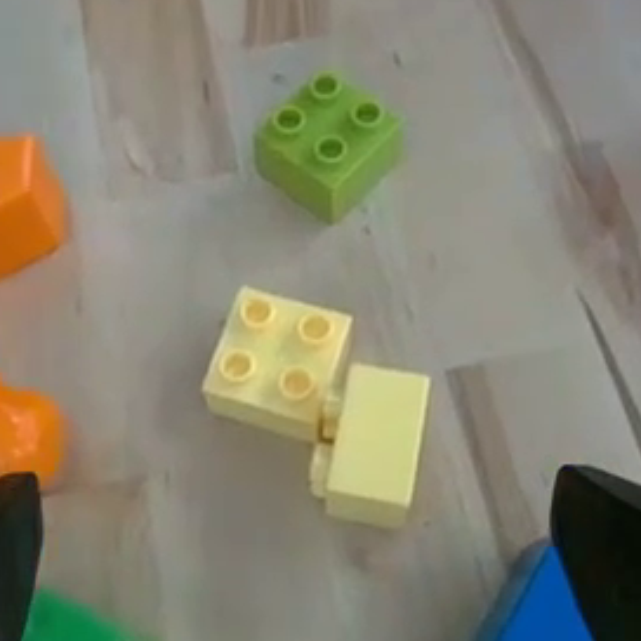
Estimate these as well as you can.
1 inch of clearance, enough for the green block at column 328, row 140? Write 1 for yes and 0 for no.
0

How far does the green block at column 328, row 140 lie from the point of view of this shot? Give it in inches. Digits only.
8.7

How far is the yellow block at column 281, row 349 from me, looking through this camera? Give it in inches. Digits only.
7.9

